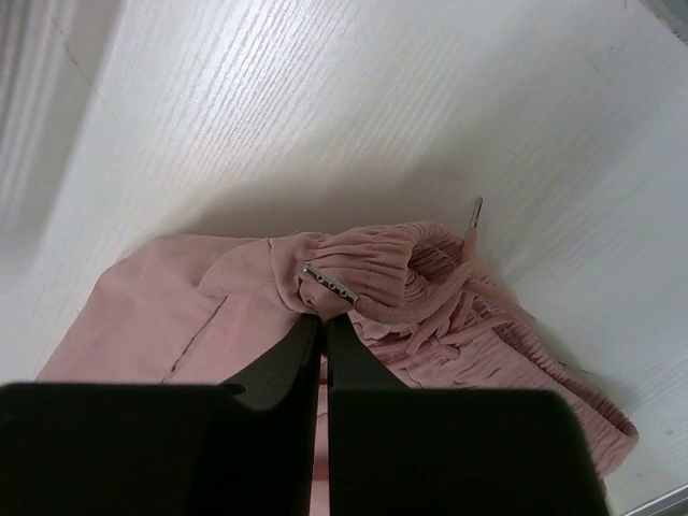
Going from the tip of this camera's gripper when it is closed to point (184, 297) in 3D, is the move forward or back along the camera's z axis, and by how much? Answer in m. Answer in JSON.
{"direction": "forward", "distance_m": 0.043}

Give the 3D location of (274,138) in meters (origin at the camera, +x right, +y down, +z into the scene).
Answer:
(-0.032, -0.058, 0.191)

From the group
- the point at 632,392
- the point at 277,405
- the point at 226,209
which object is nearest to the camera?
the point at 277,405

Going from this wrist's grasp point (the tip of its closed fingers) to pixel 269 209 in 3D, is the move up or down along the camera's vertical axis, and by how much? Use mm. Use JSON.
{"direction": "up", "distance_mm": 44}

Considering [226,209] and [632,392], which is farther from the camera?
[632,392]

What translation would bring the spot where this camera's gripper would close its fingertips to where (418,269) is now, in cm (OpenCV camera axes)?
(3.9, -1.4, 3.6)

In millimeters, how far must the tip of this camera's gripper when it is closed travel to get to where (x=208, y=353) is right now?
78

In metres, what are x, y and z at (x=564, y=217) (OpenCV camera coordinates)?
(0.102, -0.022, 0.193)

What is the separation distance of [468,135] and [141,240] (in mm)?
174

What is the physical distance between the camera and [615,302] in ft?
0.690

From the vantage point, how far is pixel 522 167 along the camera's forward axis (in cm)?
18.4

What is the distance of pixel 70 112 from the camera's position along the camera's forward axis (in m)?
0.197

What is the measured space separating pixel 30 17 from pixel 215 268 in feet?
0.443

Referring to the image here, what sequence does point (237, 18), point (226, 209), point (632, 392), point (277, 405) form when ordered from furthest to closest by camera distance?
point (632, 392) → point (226, 209) → point (237, 18) → point (277, 405)

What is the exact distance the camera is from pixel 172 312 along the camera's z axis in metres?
0.200

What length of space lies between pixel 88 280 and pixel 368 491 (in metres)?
0.261

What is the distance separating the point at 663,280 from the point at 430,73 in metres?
0.150

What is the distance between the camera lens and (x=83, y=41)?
0.593ft

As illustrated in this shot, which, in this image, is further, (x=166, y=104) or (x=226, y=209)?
(x=226, y=209)

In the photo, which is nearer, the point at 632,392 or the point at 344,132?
the point at 344,132

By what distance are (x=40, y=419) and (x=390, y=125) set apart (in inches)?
6.80

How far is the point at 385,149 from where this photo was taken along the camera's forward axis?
7.39 inches

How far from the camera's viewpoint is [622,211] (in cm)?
18.8

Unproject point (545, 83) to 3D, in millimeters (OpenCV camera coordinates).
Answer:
(81, -73, 168)

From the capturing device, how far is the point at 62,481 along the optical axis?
0.029 m

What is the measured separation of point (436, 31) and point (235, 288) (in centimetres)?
12.8

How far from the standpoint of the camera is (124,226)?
22.2 centimetres
